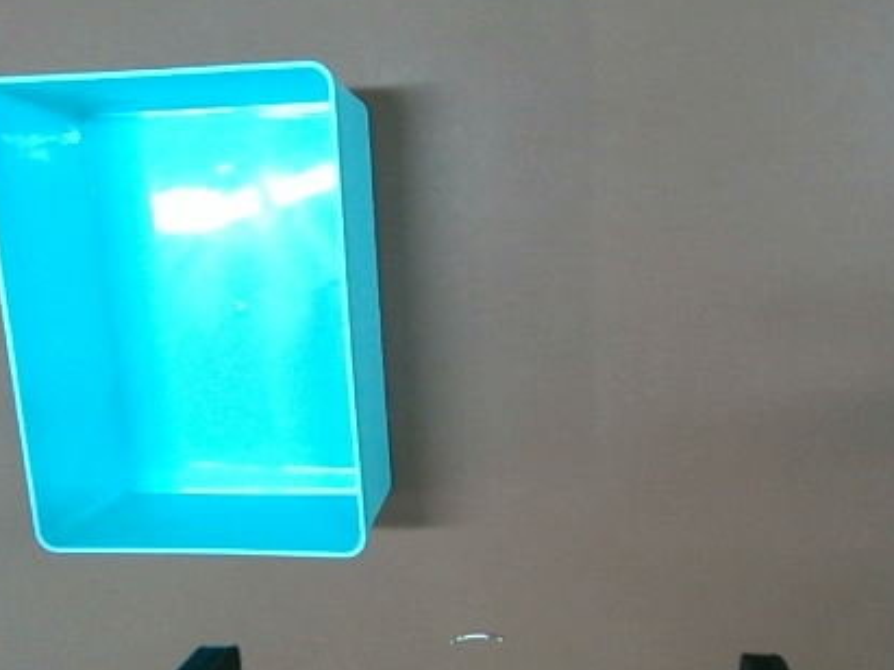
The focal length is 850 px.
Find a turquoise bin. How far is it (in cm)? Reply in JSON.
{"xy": [181, 212], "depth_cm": 63.8}
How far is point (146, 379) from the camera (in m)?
0.67
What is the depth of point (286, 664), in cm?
70.5
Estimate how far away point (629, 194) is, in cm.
60.6
